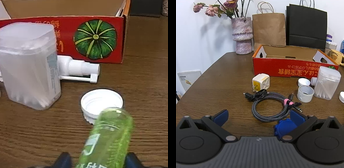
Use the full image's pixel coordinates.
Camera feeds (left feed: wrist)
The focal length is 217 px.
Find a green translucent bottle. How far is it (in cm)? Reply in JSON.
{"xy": [102, 158], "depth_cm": 13.9}
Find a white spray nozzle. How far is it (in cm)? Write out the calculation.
Pixel: (77, 68)
Endpoints: (76, 81), (79, 60)
Span in pixels = √((79 − 76)² + (81 − 60)²) = 21 px
Physical span ≈ 2.6 cm
Depth = focal length × physical span / span in pixels = 217 × 2.6 / 21 = 26.9 cm
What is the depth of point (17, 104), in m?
0.236
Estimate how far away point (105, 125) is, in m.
0.156
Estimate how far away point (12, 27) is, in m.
0.206
